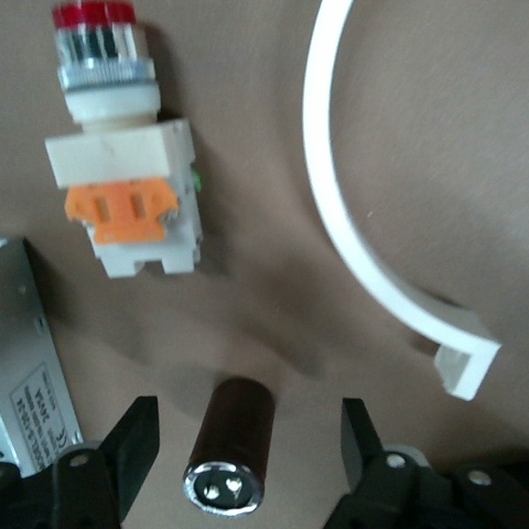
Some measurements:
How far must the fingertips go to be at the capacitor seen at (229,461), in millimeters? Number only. 17
